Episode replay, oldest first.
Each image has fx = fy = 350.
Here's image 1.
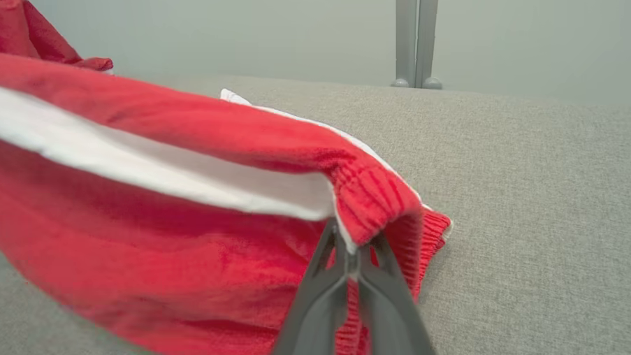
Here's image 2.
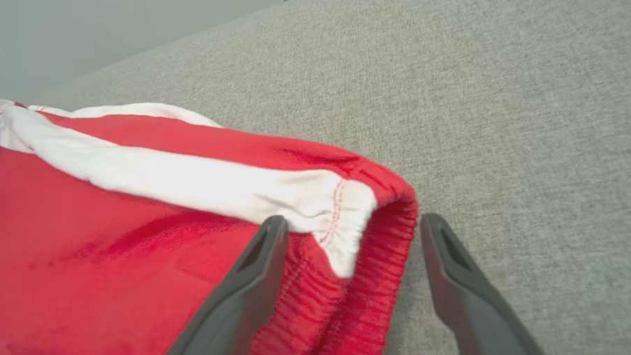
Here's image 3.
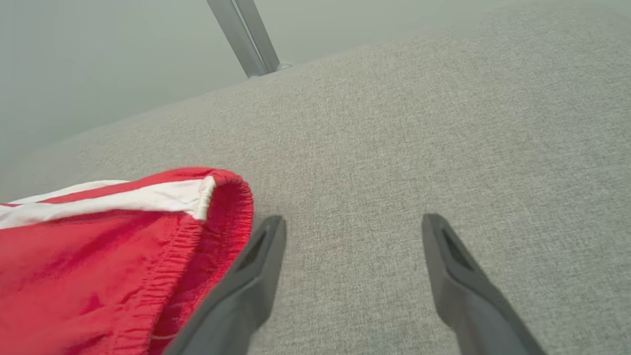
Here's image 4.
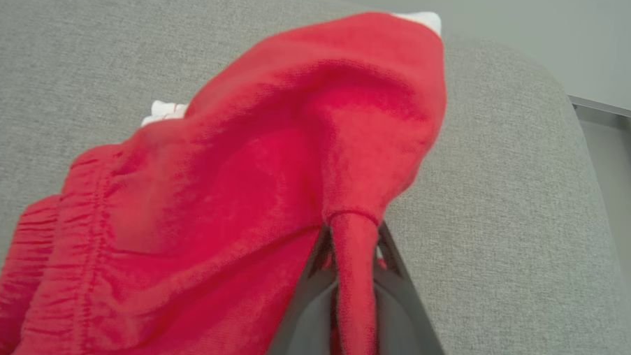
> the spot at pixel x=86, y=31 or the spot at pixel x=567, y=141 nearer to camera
the spot at pixel x=86, y=31
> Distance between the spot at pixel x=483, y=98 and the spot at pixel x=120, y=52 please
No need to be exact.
23 centimeters
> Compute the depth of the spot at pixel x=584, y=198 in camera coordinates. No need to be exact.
22 centimeters
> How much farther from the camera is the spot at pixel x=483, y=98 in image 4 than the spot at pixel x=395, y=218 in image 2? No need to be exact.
13 centimeters
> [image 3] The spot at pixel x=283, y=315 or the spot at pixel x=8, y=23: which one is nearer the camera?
the spot at pixel x=283, y=315
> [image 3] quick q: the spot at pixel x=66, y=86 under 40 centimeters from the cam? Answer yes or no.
no
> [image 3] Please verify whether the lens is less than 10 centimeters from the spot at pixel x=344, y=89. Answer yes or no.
no
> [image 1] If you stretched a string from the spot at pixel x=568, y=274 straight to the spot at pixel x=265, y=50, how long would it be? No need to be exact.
65 centimeters
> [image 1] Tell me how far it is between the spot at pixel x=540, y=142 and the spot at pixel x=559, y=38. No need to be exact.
36 centimeters
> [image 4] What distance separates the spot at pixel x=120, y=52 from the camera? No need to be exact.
20 centimeters
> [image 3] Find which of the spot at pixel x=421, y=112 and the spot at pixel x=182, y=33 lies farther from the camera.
the spot at pixel x=182, y=33
